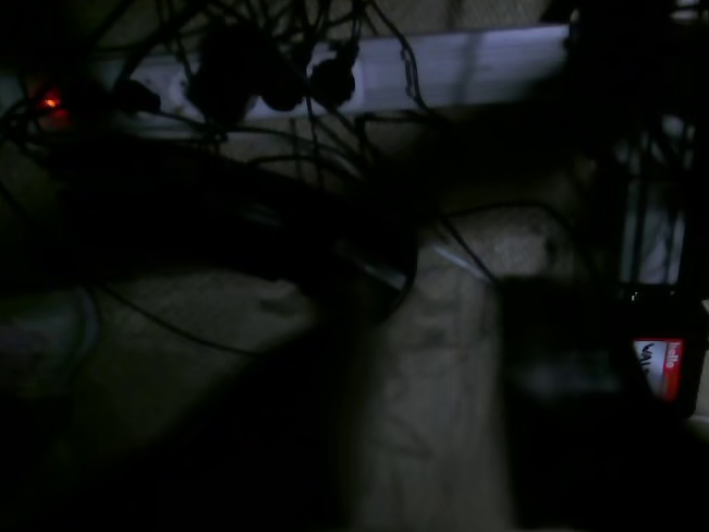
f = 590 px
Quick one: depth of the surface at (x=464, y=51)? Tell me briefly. Approximately 509 mm.
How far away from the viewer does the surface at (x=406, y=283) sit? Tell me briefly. Approximately 625 mm.
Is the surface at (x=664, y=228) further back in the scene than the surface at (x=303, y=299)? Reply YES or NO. NO.
